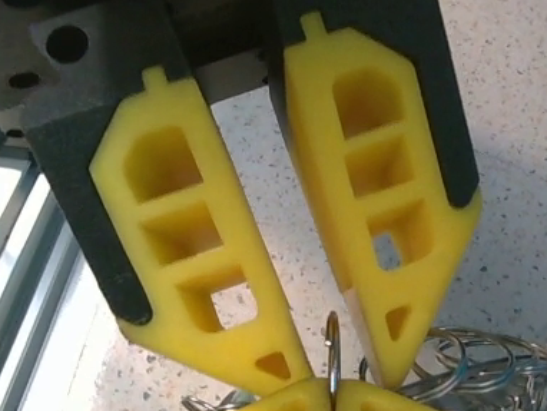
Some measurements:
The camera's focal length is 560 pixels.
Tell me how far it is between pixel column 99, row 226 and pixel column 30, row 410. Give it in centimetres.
19.6
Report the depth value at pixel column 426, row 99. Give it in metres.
0.091
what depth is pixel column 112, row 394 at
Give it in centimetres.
25.2
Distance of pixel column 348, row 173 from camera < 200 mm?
yes
